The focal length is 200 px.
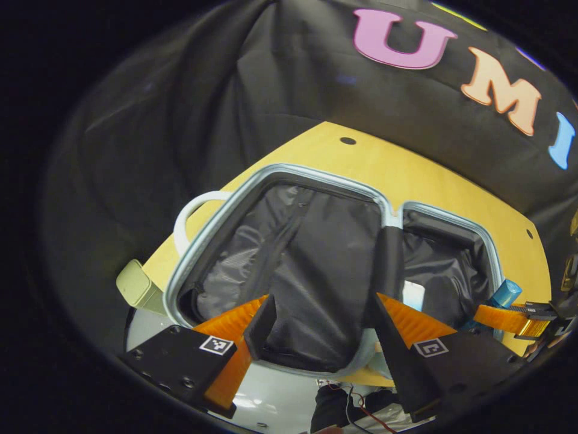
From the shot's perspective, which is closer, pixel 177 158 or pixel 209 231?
pixel 209 231

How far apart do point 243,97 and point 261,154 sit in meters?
0.320

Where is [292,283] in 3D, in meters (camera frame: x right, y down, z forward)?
(0.002, 0.084, 0.206)

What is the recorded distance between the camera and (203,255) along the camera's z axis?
0.210m

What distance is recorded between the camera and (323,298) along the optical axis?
0.195 m

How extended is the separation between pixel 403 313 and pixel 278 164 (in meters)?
0.295

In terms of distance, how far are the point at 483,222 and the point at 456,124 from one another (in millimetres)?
366

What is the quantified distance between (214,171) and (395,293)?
2.712 ft

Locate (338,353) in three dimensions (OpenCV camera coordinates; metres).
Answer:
(0.043, 0.162, 0.148)

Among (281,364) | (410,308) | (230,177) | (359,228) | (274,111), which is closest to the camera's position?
(410,308)

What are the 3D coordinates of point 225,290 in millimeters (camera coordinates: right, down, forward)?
(-78, 95, 203)

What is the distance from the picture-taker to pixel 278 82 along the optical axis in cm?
56.7

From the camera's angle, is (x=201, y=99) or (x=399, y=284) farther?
(x=201, y=99)

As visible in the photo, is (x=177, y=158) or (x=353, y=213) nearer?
(x=353, y=213)

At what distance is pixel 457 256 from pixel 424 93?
0.544 m

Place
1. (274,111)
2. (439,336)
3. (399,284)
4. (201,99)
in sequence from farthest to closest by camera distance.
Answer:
(274,111)
(201,99)
(399,284)
(439,336)

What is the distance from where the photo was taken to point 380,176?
43.0 cm

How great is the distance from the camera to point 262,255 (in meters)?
0.231

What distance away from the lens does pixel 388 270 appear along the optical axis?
19.0 cm

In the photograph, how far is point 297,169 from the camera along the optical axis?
31.6 cm

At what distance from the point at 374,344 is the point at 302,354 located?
0.244ft

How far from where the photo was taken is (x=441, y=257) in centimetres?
25.3

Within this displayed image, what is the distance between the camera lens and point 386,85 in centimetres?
41.1
